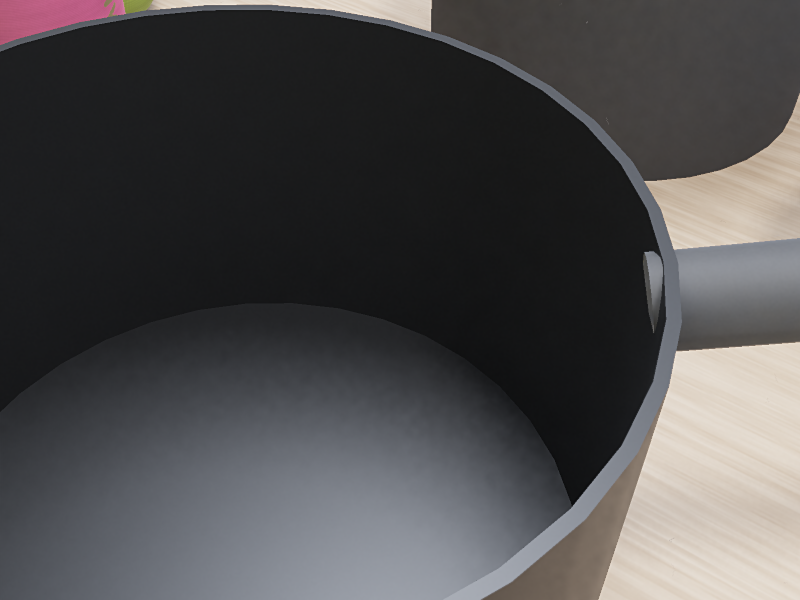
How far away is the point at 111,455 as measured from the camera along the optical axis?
0.318m

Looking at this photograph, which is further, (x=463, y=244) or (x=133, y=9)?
(x=133, y=9)

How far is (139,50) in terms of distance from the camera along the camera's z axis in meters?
0.293

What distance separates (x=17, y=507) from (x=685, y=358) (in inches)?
8.55

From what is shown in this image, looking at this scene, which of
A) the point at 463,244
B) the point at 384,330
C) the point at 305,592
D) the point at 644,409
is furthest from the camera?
the point at 384,330

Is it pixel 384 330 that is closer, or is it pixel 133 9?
pixel 384 330

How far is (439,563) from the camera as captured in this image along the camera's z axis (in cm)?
29.2

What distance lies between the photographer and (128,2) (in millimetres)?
474

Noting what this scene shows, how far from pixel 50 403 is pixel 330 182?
113 mm

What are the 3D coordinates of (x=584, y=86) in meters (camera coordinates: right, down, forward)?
(0.070, -0.081, 0.396)

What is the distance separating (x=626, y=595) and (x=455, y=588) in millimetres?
48

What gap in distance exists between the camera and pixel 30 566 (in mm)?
290

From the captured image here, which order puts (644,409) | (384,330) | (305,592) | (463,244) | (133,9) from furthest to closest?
(133,9), (384,330), (463,244), (305,592), (644,409)

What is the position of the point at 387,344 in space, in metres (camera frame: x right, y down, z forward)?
(-0.004, 0.015, 0.351)

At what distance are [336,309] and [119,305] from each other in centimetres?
7.3

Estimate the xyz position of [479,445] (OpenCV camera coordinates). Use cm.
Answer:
(2.4, 4.5, 32.1)

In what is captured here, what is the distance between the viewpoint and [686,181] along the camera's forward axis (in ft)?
1.388

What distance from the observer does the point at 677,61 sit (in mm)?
383

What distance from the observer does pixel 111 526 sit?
0.300 meters

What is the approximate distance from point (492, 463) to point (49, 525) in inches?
5.13

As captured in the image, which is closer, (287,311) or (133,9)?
(287,311)

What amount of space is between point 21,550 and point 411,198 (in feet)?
0.497

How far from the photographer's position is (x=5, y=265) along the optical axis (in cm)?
30.8
